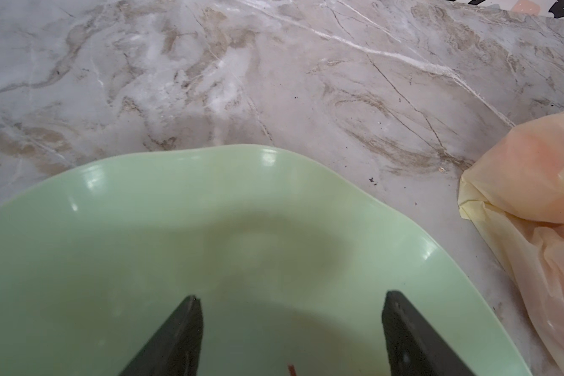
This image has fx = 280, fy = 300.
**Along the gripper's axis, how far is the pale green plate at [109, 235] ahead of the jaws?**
19 millimeters.

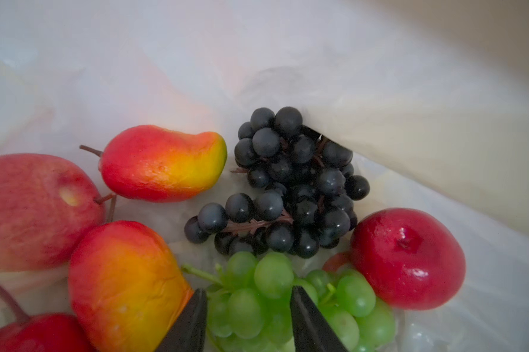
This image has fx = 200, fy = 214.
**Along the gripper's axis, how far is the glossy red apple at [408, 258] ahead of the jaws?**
20 millimeters.

